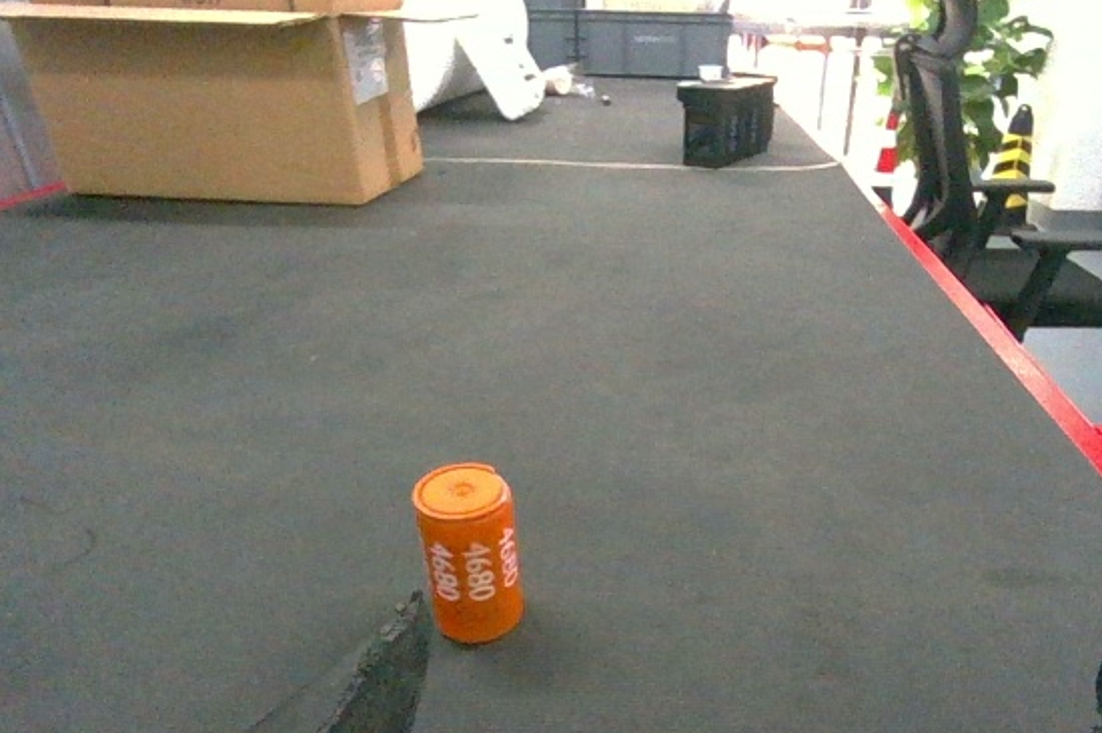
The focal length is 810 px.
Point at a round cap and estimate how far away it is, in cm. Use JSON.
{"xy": [461, 491], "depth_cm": 37.9}
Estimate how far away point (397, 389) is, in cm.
65.5
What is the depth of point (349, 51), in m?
1.07
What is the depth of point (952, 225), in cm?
192.4
